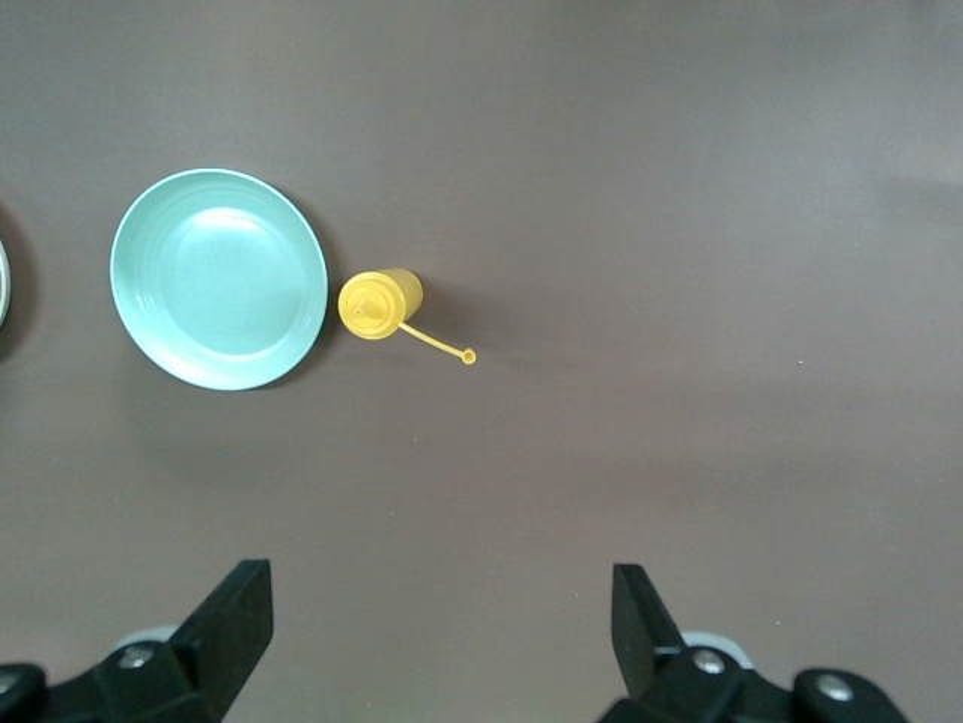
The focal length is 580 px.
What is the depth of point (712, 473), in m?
0.576
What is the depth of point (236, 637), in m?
0.129
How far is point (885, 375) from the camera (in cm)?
55.3
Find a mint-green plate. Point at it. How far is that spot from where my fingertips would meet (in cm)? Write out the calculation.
Where the fingertips would meet: pixel (447, 576), depth: about 16.4 cm
Mint-green plate: pixel (218, 274), depth: about 54.2 cm
Forward = object depth - fingertip depth = 54.2 - 16.4 = 37.8 cm
Right of the fingertips: about -23.9 cm
Down from the fingertips: about -14.3 cm
Straight-line distance = sqrt(forward^2 + right^2 + down^2) = sqrt(37.8^2 + (-23.9)^2 + (-14.3)^2) = 47.0 cm
